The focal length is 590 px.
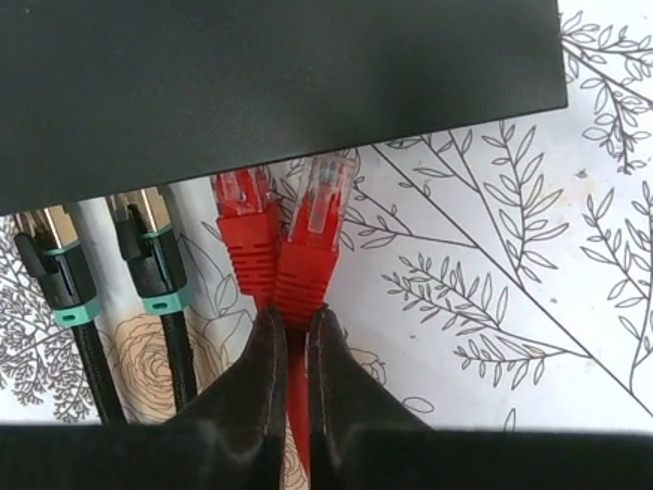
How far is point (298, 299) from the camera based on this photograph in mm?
140

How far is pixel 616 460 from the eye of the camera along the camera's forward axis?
0.111 ft

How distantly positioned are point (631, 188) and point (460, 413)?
0.07 metres

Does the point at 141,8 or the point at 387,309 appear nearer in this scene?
the point at 141,8

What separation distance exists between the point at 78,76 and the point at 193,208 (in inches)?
1.81

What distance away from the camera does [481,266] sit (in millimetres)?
147

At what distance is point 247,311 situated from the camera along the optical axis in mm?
164

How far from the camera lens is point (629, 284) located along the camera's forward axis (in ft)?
0.46

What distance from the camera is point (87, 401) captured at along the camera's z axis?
0.18 meters

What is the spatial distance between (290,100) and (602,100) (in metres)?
0.07

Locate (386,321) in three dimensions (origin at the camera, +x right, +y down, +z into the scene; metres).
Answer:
(0.016, 0.020, 0.156)

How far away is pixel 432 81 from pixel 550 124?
1.45 inches

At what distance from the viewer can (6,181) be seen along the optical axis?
5.40 inches

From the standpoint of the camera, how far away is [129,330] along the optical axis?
17.4 centimetres

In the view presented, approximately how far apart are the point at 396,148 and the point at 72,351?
118 millimetres

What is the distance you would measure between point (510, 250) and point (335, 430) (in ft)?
0.28

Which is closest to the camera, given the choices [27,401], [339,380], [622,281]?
[339,380]

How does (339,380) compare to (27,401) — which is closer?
(339,380)

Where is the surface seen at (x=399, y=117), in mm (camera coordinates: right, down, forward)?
(14, -25, 116)

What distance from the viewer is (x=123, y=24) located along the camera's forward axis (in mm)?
119

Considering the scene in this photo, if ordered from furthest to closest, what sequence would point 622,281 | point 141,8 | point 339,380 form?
point 622,281 → point 141,8 → point 339,380

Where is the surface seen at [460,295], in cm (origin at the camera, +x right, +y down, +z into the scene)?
(3.4, 1.3, 15.0)
